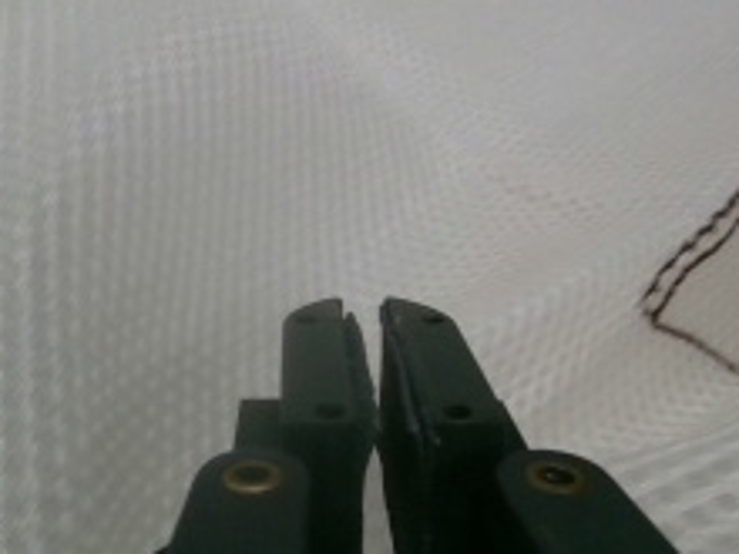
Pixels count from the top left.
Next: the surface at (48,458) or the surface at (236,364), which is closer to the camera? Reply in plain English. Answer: In the depth comparison of the surface at (48,458) and the surface at (236,364), the closer one is the surface at (48,458).
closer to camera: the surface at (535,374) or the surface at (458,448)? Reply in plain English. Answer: Looking at the surface at (535,374) and the surface at (458,448), the camera sits closer to the surface at (458,448).
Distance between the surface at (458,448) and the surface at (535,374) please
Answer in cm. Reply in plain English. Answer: Going straight from the surface at (458,448) to the surface at (535,374) covers 10.3 cm.
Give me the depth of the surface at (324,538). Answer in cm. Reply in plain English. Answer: Relative to the camera, the surface at (324,538) sits at a depth of 7.8 cm.
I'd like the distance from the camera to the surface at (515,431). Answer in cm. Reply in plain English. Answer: The depth of the surface at (515,431) is 7.9 cm.
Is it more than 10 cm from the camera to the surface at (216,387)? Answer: Yes
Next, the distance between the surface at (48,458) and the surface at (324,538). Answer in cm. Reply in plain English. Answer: From the surface at (48,458) to the surface at (324,538) it is 6.0 cm.
